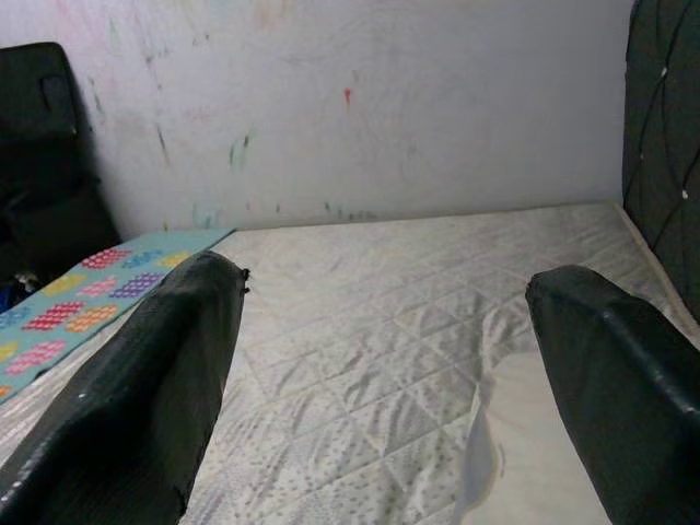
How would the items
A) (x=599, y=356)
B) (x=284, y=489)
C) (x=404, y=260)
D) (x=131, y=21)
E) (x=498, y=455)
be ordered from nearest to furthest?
(x=599, y=356)
(x=498, y=455)
(x=284, y=489)
(x=404, y=260)
(x=131, y=21)

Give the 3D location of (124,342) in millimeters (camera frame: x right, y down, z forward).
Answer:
(-33, 12, 64)

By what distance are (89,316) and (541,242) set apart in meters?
1.206

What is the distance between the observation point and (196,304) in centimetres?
7.4

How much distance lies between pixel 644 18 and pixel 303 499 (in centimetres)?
108.9

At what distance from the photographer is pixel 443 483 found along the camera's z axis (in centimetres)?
55.9

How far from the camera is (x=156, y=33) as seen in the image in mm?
1448

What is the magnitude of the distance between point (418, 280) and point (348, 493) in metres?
0.547

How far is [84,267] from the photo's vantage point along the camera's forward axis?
5.236 feet

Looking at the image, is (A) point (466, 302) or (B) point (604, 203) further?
(B) point (604, 203)

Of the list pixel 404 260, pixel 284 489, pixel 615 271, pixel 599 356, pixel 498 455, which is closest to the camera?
pixel 599 356

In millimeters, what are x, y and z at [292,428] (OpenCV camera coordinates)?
(-91, 264, 691)

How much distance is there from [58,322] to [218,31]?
3.195 feet

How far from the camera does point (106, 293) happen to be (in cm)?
134.9

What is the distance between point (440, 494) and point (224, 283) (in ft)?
1.832

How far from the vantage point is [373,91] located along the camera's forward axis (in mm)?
1296

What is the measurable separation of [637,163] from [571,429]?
113.1cm

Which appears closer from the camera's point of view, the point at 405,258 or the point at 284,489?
the point at 284,489

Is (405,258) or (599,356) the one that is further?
(405,258)

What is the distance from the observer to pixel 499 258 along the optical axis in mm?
1041

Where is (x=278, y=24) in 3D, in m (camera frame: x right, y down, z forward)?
(-0.213, -0.681, 1.306)

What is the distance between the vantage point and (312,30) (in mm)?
1282

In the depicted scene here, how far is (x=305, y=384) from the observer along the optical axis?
0.779 m
